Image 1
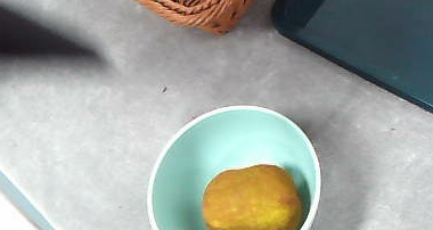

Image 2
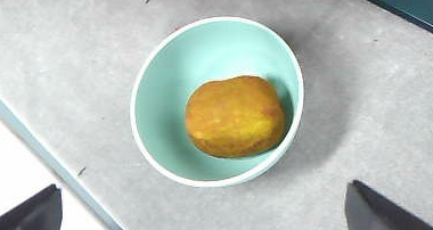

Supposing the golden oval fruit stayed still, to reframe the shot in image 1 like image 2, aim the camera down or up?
down
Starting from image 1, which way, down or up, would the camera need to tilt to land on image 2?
down
